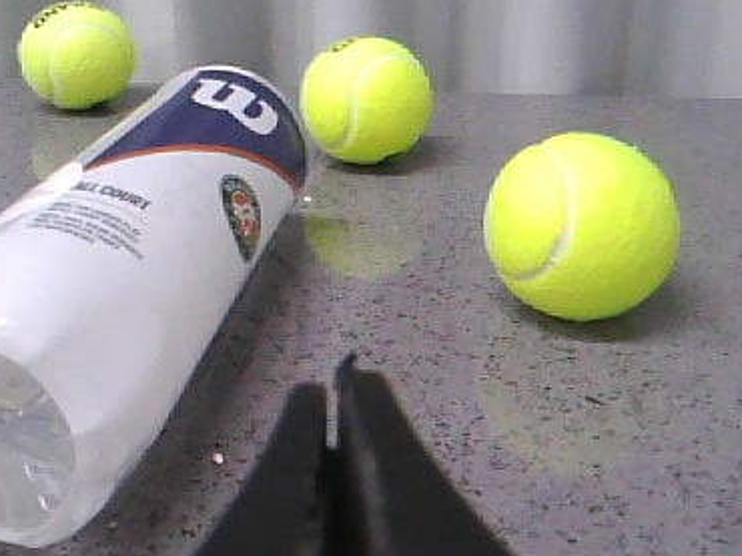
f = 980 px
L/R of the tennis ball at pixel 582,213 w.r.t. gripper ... right
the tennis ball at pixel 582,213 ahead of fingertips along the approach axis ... 20.3cm
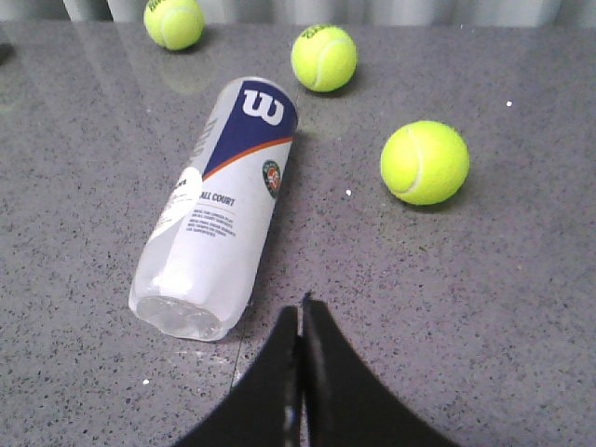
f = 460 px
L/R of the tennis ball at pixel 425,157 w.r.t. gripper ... right
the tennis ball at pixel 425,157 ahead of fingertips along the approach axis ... 23.2cm
